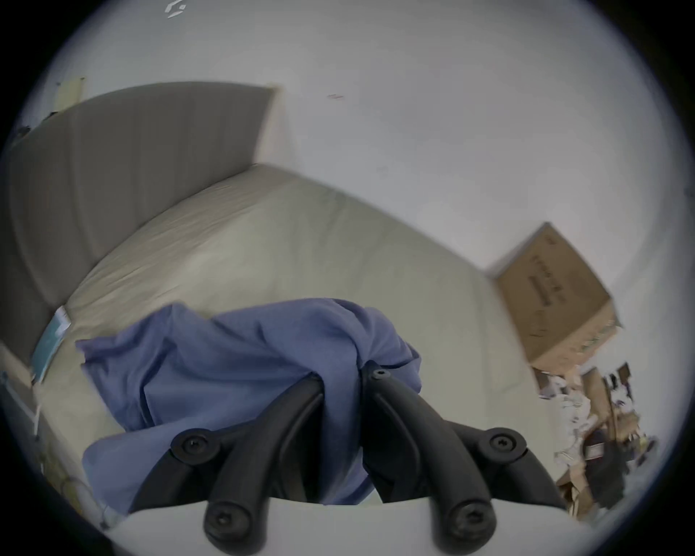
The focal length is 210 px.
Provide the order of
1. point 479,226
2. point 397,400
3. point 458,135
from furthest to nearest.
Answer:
point 479,226 → point 458,135 → point 397,400

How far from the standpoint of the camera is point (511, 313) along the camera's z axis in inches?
33.77

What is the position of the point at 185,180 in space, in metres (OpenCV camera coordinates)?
(-0.487, -0.294, 0.443)

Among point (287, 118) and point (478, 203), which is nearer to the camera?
point (287, 118)

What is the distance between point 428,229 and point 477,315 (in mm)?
485

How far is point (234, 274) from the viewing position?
1.299 ft

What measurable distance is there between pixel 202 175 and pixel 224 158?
11.8 centimetres

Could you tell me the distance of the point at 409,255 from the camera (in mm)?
777

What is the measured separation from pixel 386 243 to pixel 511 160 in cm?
75.0

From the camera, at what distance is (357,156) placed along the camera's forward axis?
2.624 feet

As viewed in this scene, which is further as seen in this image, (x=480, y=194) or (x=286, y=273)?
(x=480, y=194)

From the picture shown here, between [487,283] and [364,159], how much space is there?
3.056 ft

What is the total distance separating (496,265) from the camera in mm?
1031

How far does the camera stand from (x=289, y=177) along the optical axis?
2.736ft

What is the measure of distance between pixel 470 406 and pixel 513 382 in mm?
332

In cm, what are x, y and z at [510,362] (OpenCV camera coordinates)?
(64.7, 33.4, 60.8)

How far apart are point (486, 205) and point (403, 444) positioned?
1.104 m

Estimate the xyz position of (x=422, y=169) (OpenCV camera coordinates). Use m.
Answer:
(0.329, -0.483, 0.789)

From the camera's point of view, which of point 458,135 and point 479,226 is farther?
point 479,226

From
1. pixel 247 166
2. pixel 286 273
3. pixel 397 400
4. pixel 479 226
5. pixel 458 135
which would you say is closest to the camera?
pixel 397 400

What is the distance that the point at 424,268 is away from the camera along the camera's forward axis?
2.493ft

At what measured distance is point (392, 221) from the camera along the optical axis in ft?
3.087

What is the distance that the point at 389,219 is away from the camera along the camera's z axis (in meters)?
0.942
